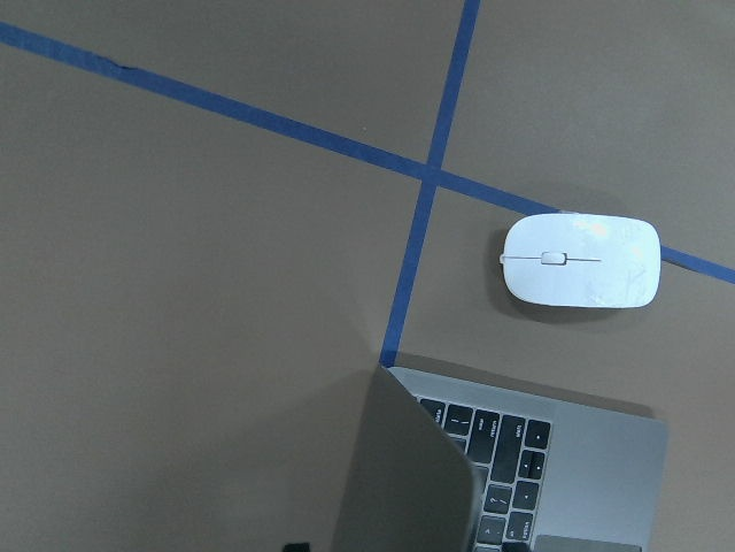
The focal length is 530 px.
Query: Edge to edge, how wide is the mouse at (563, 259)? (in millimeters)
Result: roughly 56 mm
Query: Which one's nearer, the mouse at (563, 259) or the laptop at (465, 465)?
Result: The laptop is nearer the lens.
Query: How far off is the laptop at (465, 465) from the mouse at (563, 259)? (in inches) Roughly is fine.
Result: That's roughly 7 in.
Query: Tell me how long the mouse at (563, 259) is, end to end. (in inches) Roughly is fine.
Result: 4 in end to end.
